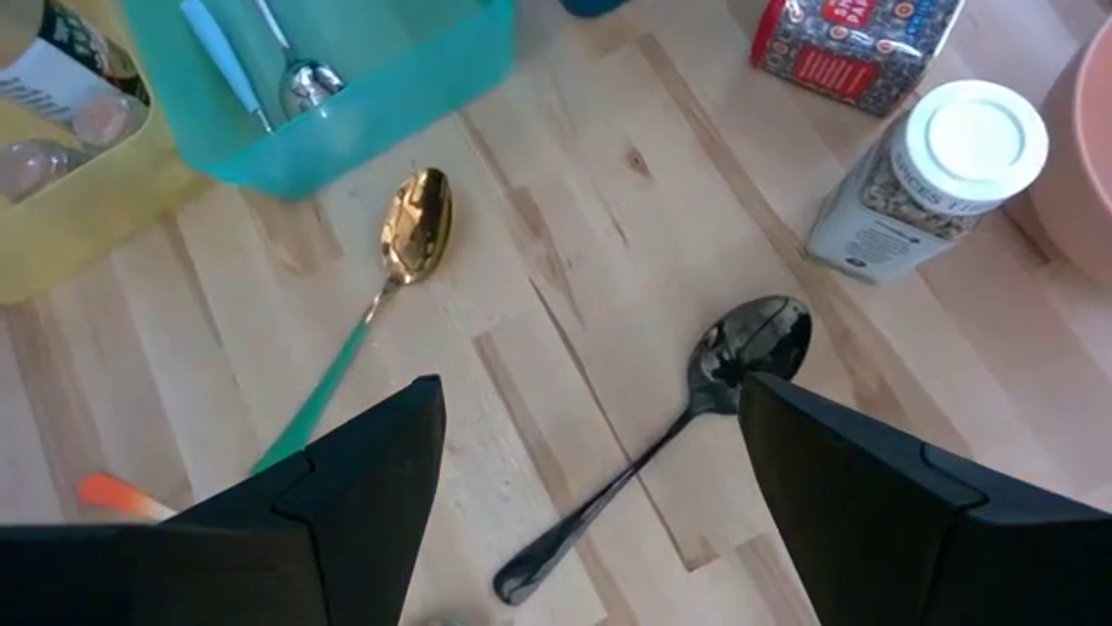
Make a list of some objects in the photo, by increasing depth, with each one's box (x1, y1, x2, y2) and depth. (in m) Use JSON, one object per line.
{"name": "spice jar", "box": [808, 80, 1048, 282], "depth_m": 0.189}
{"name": "pink bowl", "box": [1030, 21, 1112, 287], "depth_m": 0.225}
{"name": "black spoon", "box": [493, 296, 811, 607], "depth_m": 0.264}
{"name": "teal plastic bin", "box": [120, 0, 514, 200], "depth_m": 0.277}
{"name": "spice jar", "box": [0, 0, 149, 127], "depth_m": 0.285}
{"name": "gold spoon", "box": [252, 169, 453, 475], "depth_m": 0.295}
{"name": "yellow plastic bin", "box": [0, 0, 203, 304], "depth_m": 0.310}
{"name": "orange handled utensil", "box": [78, 473, 177, 522], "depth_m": 0.317}
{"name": "silver spoon", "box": [255, 0, 346, 118], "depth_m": 0.345}
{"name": "blue handled utensil", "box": [181, 0, 273, 134], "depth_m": 0.356}

